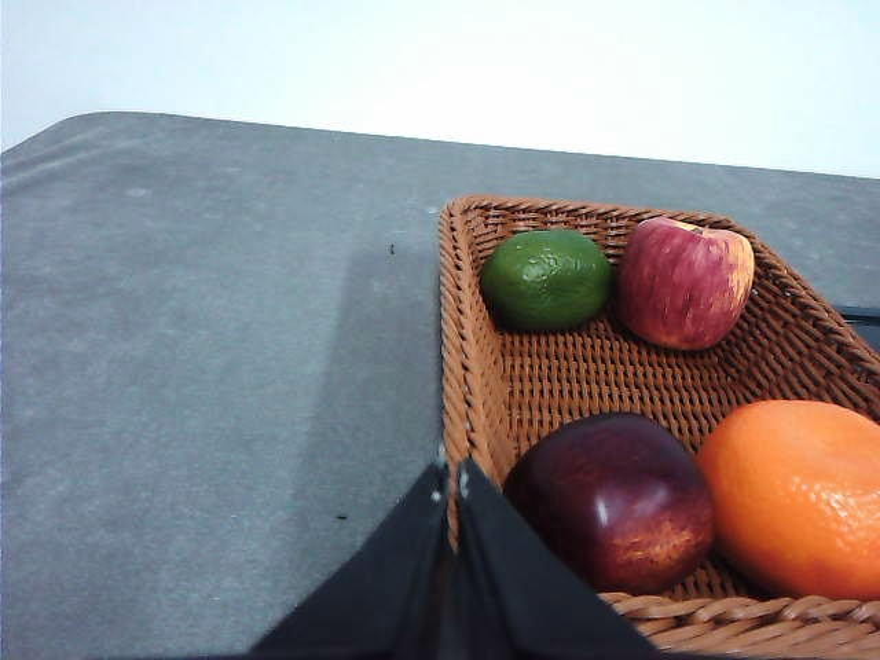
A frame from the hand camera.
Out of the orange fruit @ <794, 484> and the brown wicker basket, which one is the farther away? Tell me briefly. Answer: The brown wicker basket is further away.
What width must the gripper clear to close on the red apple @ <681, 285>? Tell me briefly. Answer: It measures about 0.068 m.
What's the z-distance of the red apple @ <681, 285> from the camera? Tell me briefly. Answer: Depth: 0.328 m.
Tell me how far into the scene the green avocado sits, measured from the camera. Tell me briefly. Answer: 0.336 m, roughly.
